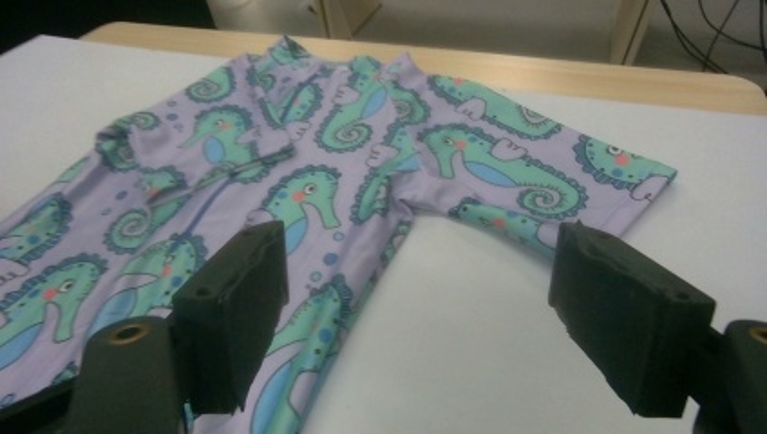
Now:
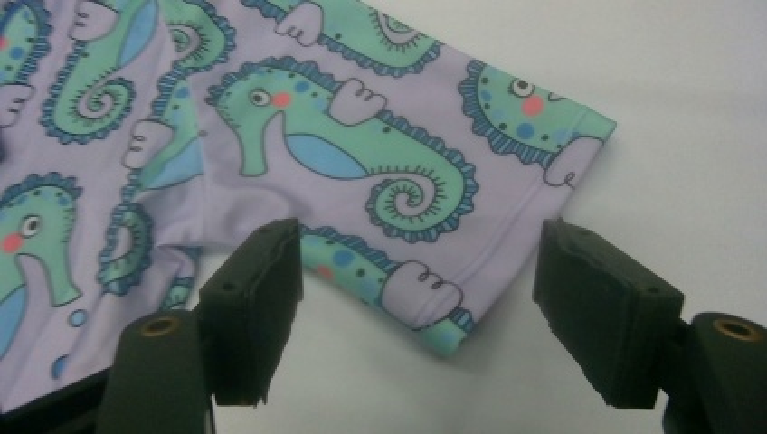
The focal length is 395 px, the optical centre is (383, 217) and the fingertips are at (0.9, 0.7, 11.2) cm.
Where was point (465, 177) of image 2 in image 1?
[579, 192]
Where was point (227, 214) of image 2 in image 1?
[436, 191]
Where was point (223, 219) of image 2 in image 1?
[434, 193]
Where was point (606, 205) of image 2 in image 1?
[671, 216]
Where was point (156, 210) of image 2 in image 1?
[395, 183]
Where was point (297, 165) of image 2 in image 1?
[473, 176]
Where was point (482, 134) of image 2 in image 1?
[589, 172]
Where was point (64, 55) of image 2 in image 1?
[328, 110]
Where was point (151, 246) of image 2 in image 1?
[391, 200]
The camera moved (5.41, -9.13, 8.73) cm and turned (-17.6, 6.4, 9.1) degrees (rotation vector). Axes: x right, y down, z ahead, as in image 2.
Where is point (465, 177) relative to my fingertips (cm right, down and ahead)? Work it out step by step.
Same point in image 1: (579, 192)
Lens distortion: small
Without the rotation = (579, 192) rotated by (17.6, -6.4, -9.1) degrees = (523, 39)
Parallax in y = 39 - 177 = -138 px
Pixels from centre = 39 - 217 = -178 px
Depth = (focal length × move down - pixels from centre × move ahead) / parallax = (395 × (-9.13) - (-178) × 8.73) / (-138) = (-3606.35 - (-1553.94)) / (-138) = -2052.41 / (-138) = 14.9 cm
Right of the camera = (x - centre x) × depth / focal length = (465 - 383) × 14.9 / 395 = 3.1 cm
Down from the camera = (y - centre y) × depth / focal length = (177 - 217) × 14.9 / 395 = -1.5 cm
Offset = (right, down, depth) - fingertips = (3.1, -1.5, 14.9) - (0.9, 0.7, 11.2) = (2.2, -2.2, 3.7) cm
Between the fingers? no
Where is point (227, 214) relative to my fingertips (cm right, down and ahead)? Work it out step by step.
Same point in image 1: (436, 191)
Lens distortion: small
Without the rotation = (436, 191) rotated by (17.6, -6.4, -9.1) degrees = (378, 58)
Parallax in y = 58 - 214 = -156 px
Pixels from centre = 58 - 217 = -159 px
Depth = (focal length × move down - pixels from centre × move ahead) / parallax = (395 × (-9.13) - (-159) × 8.73) / (-156) = (-3606.35 - (-1388.07)) / (-156) = -2218.28 / (-156) = 14.2 cm
Right of the camera = (x - centre x) × depth / focal length = (227 - 383) × 14.2 / 395 = -5.6 cm
Down from the camera = (y - centre y) × depth / focal length = (214 - 217) × 14.2 / 395 = -0.1 cm
Offset = (right, down, depth) - fingertips = (-5.6, -0.1, 14.2) - (0.9, 0.7, 11.2) = (-6.5, -0.8, 3.0) cm
Between the fingers? no
